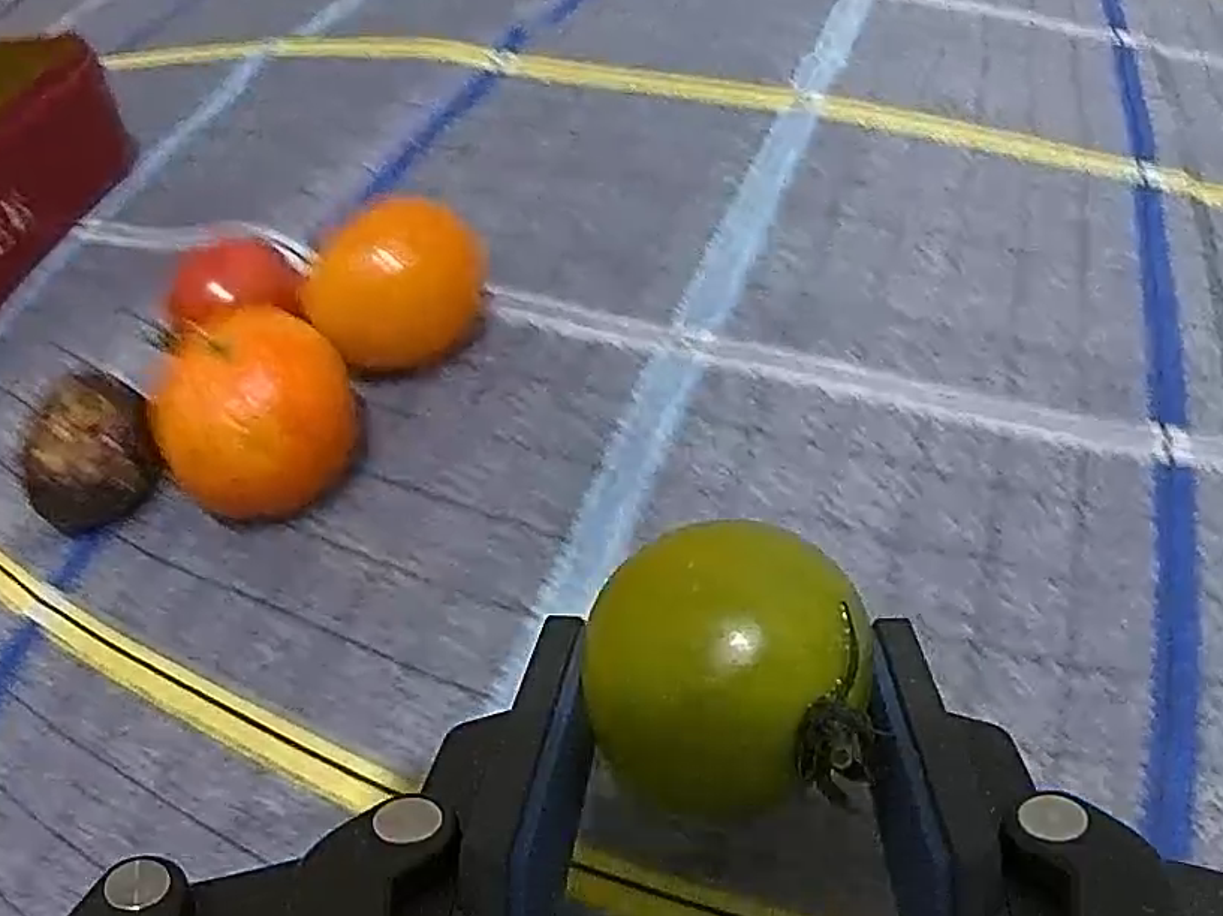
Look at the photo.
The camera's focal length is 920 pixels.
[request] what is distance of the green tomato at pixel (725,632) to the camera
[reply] 9.3 cm
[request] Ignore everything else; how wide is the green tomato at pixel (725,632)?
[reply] 3.1 cm
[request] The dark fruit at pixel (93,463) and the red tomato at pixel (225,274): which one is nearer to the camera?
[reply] the dark fruit
